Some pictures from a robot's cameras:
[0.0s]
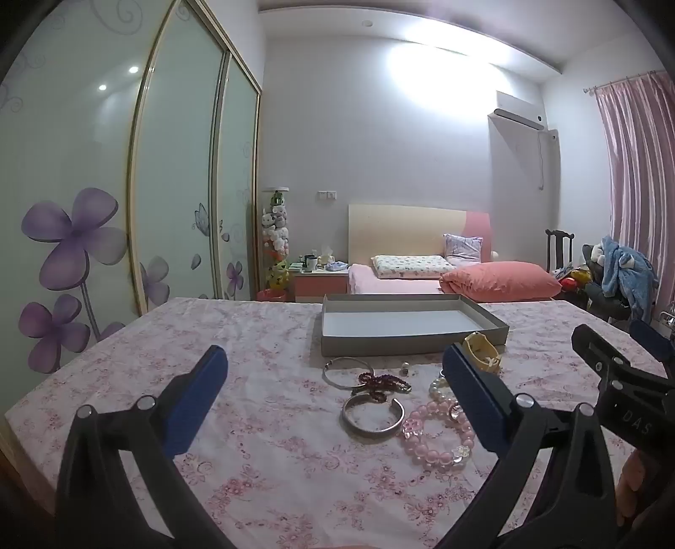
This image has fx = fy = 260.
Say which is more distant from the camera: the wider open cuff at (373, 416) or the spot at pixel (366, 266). the spot at pixel (366, 266)
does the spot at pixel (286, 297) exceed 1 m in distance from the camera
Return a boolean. true
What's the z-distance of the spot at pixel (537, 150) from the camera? ~2.2 m
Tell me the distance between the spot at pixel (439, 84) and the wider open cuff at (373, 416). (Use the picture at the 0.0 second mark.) ~3.0 m
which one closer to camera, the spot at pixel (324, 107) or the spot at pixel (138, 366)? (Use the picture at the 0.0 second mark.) the spot at pixel (138, 366)
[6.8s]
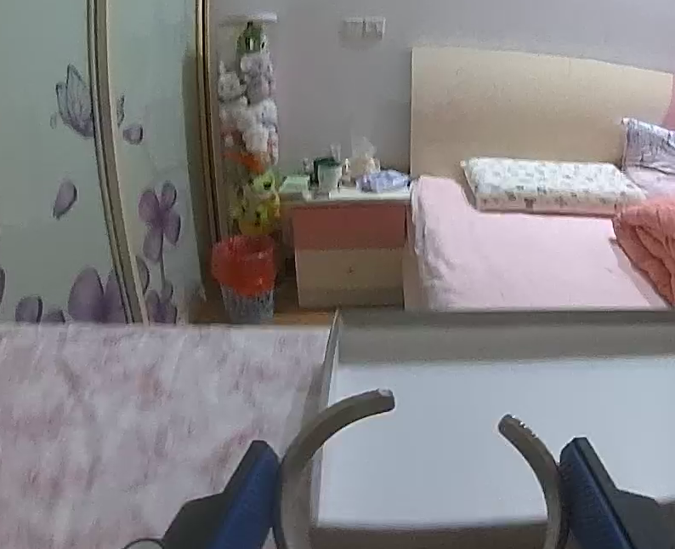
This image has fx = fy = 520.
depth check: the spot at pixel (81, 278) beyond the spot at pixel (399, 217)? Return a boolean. false
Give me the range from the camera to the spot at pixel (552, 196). ~1.7 m
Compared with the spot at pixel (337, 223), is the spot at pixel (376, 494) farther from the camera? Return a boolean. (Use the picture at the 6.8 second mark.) false
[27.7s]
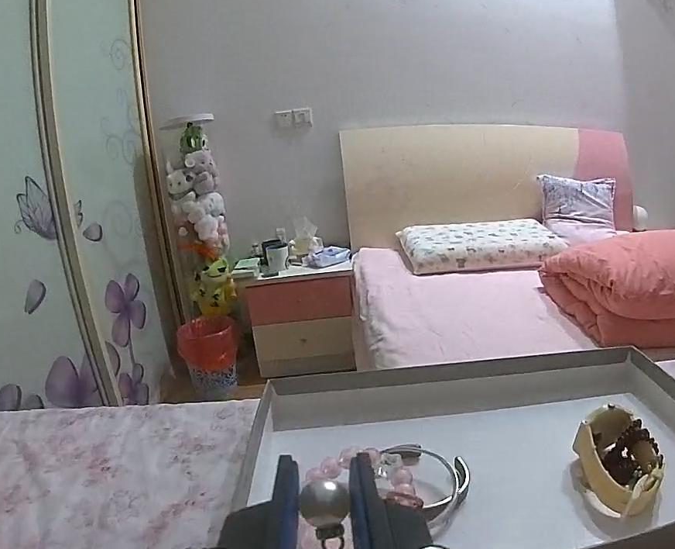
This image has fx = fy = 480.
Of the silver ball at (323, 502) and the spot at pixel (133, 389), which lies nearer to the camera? the silver ball at (323, 502)
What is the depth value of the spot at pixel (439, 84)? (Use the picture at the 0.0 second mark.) ~2.0 m
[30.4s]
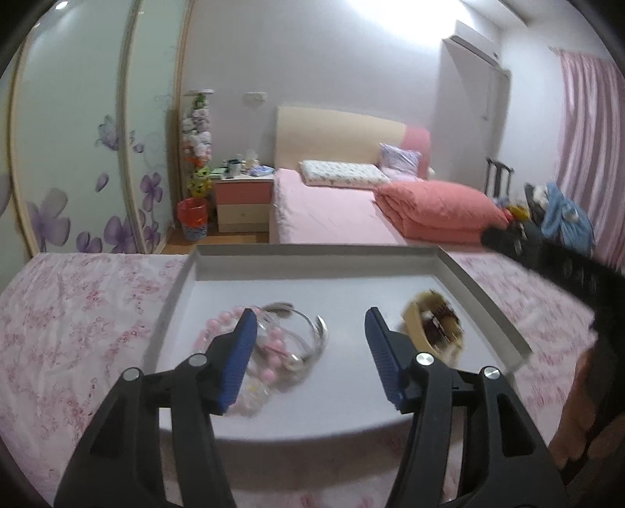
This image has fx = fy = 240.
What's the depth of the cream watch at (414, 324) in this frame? ~0.2 m
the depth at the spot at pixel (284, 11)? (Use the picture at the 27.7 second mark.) ~2.0 m
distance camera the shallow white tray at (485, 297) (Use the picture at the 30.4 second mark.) ~0.2 m
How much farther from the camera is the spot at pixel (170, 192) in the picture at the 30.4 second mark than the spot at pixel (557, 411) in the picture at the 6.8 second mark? 1.4 m
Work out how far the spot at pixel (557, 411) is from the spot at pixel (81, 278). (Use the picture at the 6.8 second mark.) ~1.3 m
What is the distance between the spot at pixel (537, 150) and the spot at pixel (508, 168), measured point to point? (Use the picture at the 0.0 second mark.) ~0.6 m
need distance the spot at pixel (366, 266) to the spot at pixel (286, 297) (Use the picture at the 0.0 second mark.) ~0.8 m
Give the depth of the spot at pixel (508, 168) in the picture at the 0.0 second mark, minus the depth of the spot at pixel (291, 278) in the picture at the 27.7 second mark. 0.3 m
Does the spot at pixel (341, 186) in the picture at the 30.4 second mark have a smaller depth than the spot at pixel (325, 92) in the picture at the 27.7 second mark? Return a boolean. true
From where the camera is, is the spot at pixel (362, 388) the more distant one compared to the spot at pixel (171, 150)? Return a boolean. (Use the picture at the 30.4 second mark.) false
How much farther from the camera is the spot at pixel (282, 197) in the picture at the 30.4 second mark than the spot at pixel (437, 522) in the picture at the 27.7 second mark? 1.2 m
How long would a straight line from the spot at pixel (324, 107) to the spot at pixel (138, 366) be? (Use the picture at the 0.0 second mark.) ~2.6 m
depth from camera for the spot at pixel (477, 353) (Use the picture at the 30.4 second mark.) ~0.2 m
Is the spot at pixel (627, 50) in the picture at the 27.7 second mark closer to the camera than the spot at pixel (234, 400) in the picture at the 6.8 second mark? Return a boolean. false
